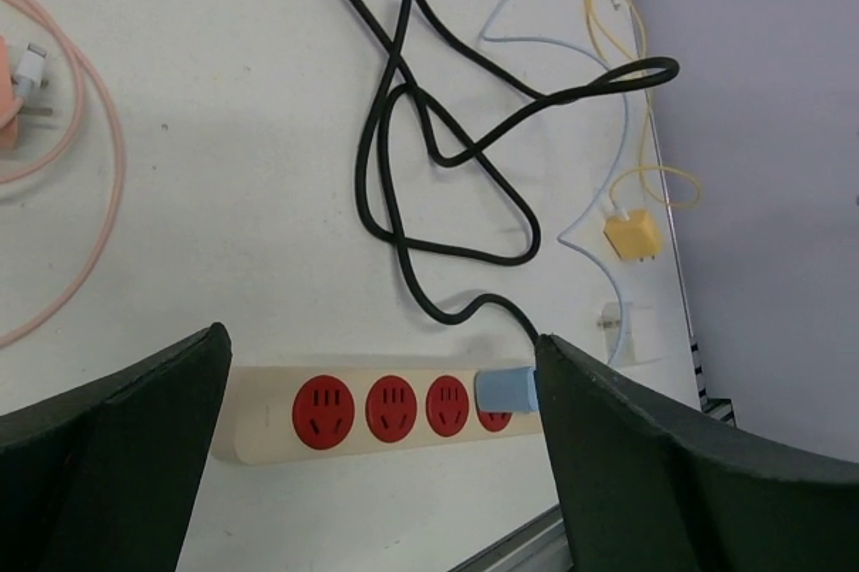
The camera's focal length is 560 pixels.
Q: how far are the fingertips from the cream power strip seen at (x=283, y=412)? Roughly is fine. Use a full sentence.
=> Measured from the fingertips, the cream power strip is 5 inches away.
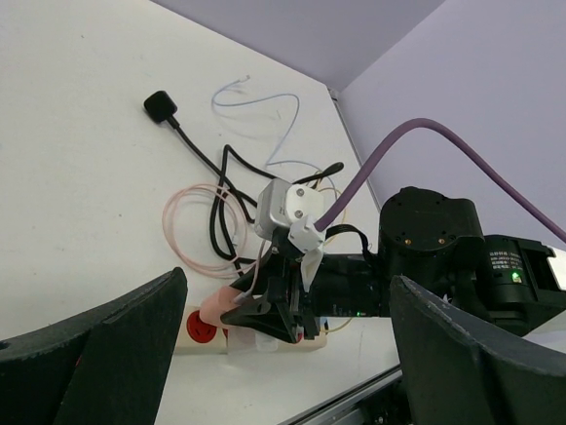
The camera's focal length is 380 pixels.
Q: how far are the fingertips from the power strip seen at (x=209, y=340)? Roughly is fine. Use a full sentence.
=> Measured from the fingertips, the power strip seen at (x=209, y=340) is 12 inches away.
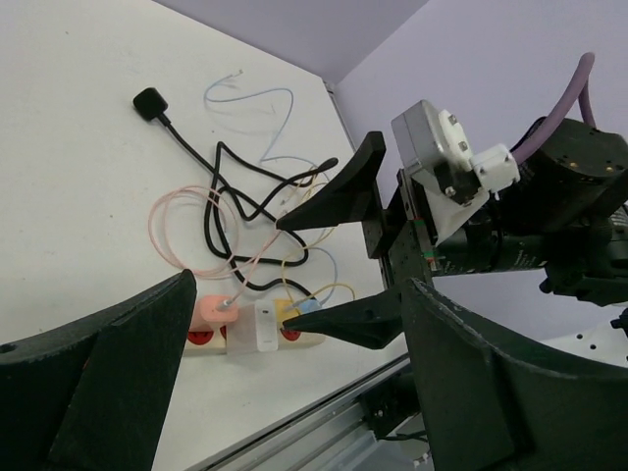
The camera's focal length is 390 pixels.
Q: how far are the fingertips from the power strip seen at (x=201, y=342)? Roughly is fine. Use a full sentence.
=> Measured from the fingertips, the power strip seen at (x=201, y=342) is 12 inches away.
